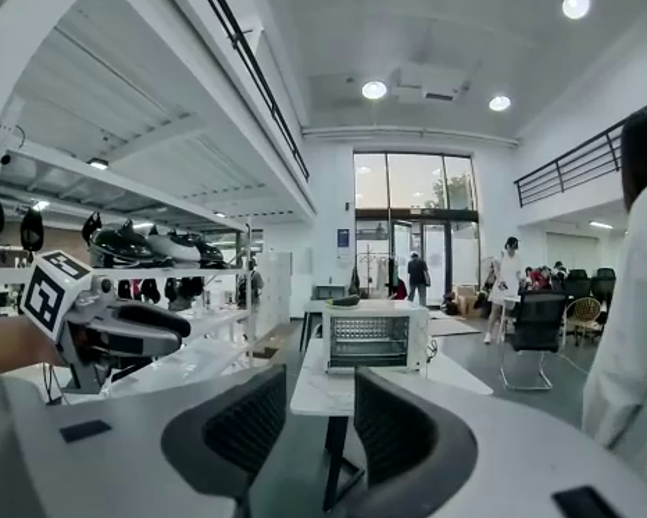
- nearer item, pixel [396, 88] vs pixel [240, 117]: pixel [240, 117]
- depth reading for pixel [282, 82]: 348 centimetres
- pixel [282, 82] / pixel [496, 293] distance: 539 centimetres
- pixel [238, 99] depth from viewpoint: 149 centimetres
